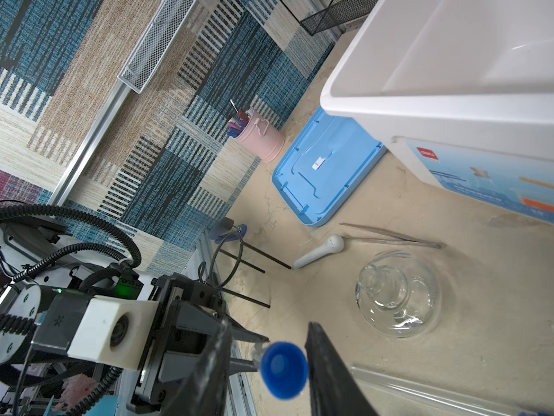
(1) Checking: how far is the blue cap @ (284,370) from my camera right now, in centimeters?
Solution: 7.9 centimeters, roughly.
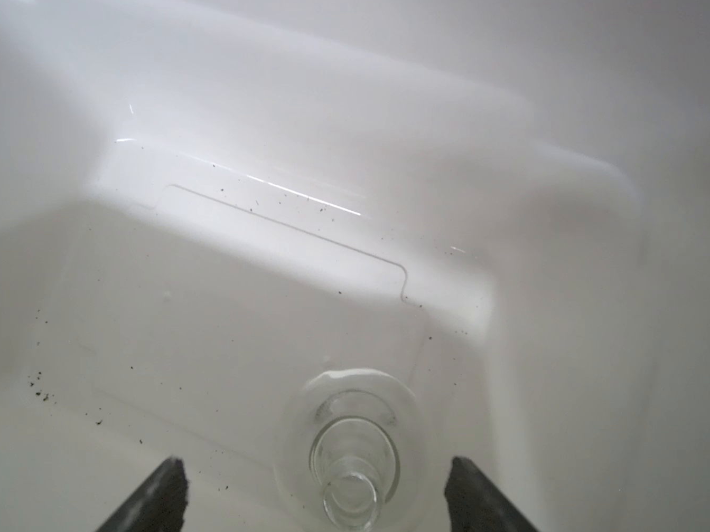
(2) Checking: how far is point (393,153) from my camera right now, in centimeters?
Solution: 16.5 centimeters, roughly.
